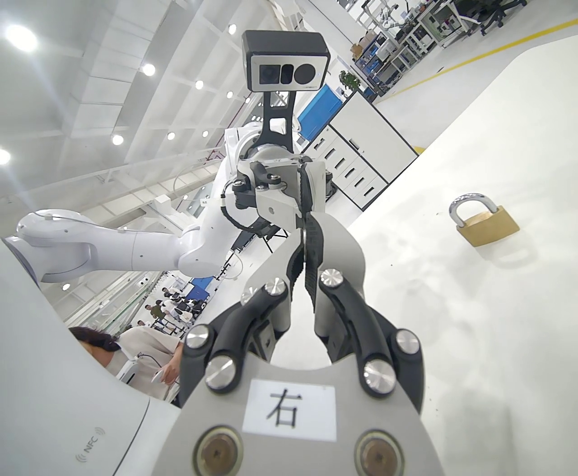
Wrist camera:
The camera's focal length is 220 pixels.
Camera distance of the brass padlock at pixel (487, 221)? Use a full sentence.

In this image, the depth of the brass padlock at pixel (487, 221) is roughly 0.20 m.

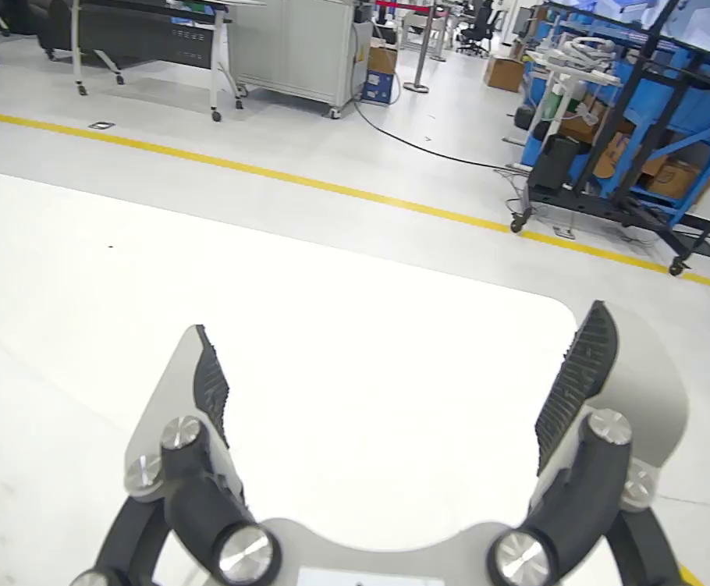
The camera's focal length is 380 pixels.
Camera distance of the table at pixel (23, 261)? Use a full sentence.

In this image, the depth of the table at pixel (23, 261) is roughly 0.46 m.

